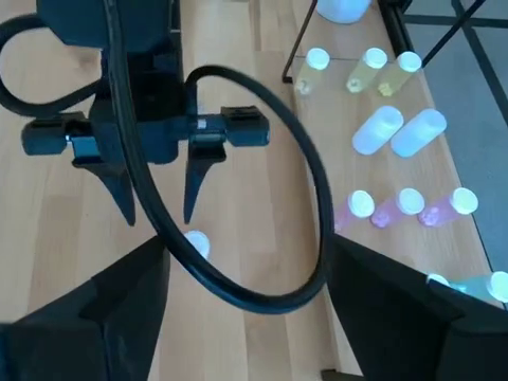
What's the grasp width for the white bottle seen at 427,126?
Answer: 0.033 m
Please tell me the depth of the white bottle seen at 427,126 as seen from the camera.
Answer: 0.388 m
